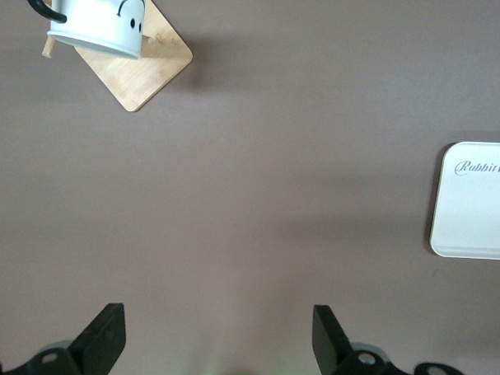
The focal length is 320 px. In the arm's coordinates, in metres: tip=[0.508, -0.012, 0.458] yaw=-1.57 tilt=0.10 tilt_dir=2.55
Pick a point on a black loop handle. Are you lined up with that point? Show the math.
Black loop handle: at (61, 20)
Going straight down, the gripper lands at: (246, 193)
Offset right in the picture ~ -0.164 m
Offset up in the picture ~ 0.210 m
Picture right, in the arm's axes = (cos(yaw), sin(yaw)) = (cos(-1.57), sin(-1.57)) = (0.001, -1.000)
Picture up, in the arm's axes = (-sin(yaw), cos(yaw)) = (1.000, 0.001)
Move = offset right * picture right + offset up * picture up = -0.164 * (0.001, -1.000) + 0.210 * (1.000, 0.001) = (0.210, 0.164) m
New position = tip + move = (0.508, -0.012) + (0.210, 0.164) = (0.718, 0.152) m
Distance to move = sqrt(0.210**2 + 0.164**2) = 0.266 m
Lined up (within 0.02 m)? 0.266 >= 0.02, so no
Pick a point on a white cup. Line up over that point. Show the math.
White cup: at (107, 26)
Going straight down, the gripper lands at: (246, 193)
Offset right in the picture ~ -0.126 m
Offset up in the picture ~ 0.207 m
Picture right, in the arm's axes = (cos(yaw), sin(yaw)) = (cos(-1.57), sin(-1.57)) = (0.001, -1.000)
Picture up, in the arm's axes = (-sin(yaw), cos(yaw)) = (1.000, 0.001)
Move = offset right * picture right + offset up * picture up = -0.126 * (0.001, -1.000) + 0.207 * (1.000, 0.001) = (0.207, 0.126) m
New position = tip + move = (0.508, -0.012) + (0.207, 0.126) = (0.715, 0.114) m
Distance to move = sqrt(0.207**2 + 0.126**2) = 0.242 m
Already lined up (within 0.02 m)? 0.242 >= 0.02, so no
